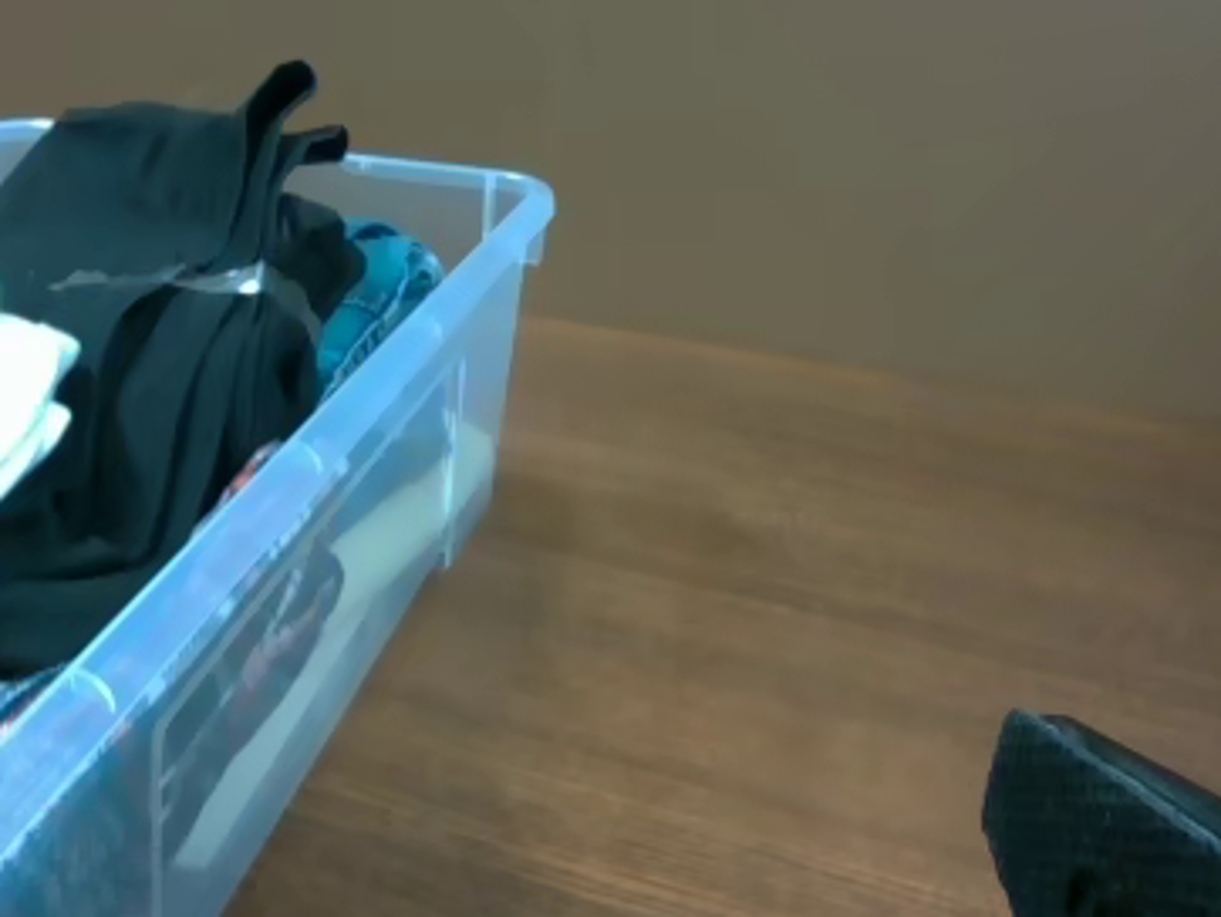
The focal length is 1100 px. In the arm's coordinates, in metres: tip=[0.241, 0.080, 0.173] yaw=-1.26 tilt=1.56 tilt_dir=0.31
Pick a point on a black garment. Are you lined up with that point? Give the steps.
Black garment: at (143, 200)
Spot straight below the gripper: below the picture
Offset right in the picture ≈ -0.135 m
Offset up in the picture ≈ 0.341 m
Picture right, in the arm's axes = (cos(yaw), sin(yaw)) = (cos(-1.26), sin(-1.26)) = (0.306, -0.952)
Picture up, in the arm's axes = (-sin(yaw), cos(yaw)) = (0.952, 0.306)
Move = offset right × picture right + offset up × picture up = -0.135 × (0.306, -0.952) + 0.341 × (0.952, 0.306) = (0.283, 0.233) m
Goal = tip + move = (0.241, 0.080) + (0.283, 0.233) = (0.524, 0.313) m
Distance to move = √(0.283² + 0.233²) = 0.367 m
Lined up (within 0.02 m)? 0.367 ≥ 0.02, so no
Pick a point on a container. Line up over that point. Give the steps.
Container: at (112, 814)
Spot straight below the gripper: below the picture
Offset right in the picture ≈ -0.066 m
Offset up in the picture ≈ 0.074 m
Picture right, in the arm's axes = (cos(yaw), sin(yaw)) = (cos(-1.26), sin(-1.26)) = (0.306, -0.952)
Picture up, in the arm's axes = (-sin(yaw), cos(yaw)) = (0.952, 0.306)
Move = offset right × picture right + offset up × picture up = -0.066 × (0.306, -0.952) + 0.074 × (0.952, 0.306) = (0.050, 0.085) m
Goal = tip + move = (0.241, 0.080) + (0.050, 0.085) = (0.291, 0.165) m
Distance to move = √(0.050² + 0.085²) = 0.099 m
Lined up already (within 0.02 m)? 0.099 ≥ 0.02, so no
